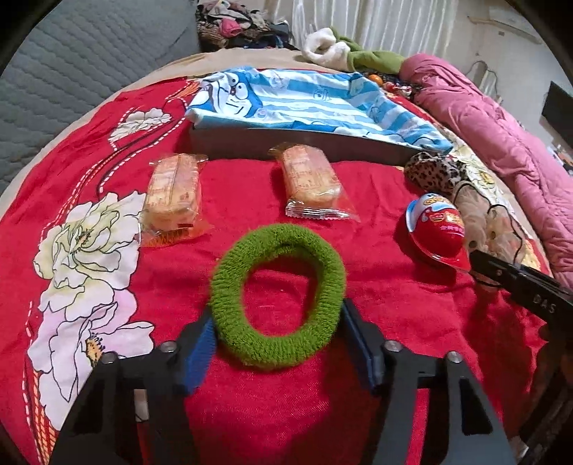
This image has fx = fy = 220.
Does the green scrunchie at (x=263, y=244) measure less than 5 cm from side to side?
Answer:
Nope
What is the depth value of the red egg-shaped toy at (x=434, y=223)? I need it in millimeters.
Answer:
127 mm
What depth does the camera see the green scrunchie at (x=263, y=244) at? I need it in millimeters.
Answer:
118 mm
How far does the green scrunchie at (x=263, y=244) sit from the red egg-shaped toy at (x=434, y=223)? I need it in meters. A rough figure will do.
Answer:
0.12 m
